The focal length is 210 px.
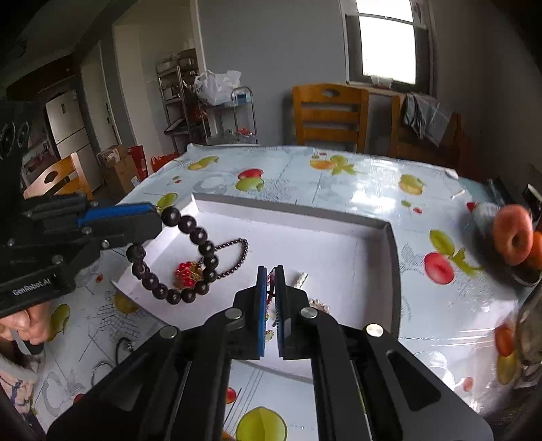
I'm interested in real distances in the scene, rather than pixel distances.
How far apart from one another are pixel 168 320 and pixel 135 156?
2.24 m

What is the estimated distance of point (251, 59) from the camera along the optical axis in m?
0.99

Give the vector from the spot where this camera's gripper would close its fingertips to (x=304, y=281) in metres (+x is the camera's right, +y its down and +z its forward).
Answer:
(0.039, 0.028, 0.090)

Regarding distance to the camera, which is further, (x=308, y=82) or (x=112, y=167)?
(x=112, y=167)

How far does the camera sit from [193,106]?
2127 mm

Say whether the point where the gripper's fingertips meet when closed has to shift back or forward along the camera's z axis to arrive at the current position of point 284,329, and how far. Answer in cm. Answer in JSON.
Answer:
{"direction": "back", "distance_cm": 5.5}

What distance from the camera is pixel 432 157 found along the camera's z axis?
78.1 cm

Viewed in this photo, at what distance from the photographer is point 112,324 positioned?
0.18 m

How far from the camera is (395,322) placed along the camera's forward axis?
0.14m

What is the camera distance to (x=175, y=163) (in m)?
0.54

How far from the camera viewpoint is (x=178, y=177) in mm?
465

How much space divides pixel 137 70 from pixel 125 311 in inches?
100.33

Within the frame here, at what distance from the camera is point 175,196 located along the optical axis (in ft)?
1.30

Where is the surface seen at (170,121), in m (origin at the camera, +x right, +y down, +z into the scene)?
(-1.246, -1.292, 2.232)

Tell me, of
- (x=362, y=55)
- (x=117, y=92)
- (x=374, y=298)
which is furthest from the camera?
(x=117, y=92)

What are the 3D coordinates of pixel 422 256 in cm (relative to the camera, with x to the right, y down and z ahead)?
(20.6, 4.6, 22.1)

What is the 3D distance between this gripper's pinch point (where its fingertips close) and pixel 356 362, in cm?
7.6

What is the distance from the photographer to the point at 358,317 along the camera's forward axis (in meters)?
0.18

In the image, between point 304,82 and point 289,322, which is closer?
point 289,322

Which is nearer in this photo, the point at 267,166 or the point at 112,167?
the point at 267,166

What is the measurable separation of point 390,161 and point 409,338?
417 mm

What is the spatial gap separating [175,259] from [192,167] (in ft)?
1.03

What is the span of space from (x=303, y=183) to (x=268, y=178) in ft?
0.24

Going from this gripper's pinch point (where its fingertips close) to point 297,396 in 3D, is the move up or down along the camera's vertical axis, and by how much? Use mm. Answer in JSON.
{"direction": "down", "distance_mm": 109}

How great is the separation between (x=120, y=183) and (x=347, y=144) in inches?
78.19

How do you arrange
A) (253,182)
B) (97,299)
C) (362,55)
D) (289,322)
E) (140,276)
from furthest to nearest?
(362,55) → (253,182) → (97,299) → (140,276) → (289,322)

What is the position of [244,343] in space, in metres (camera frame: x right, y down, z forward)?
(-0.009, 0.046, 0.069)
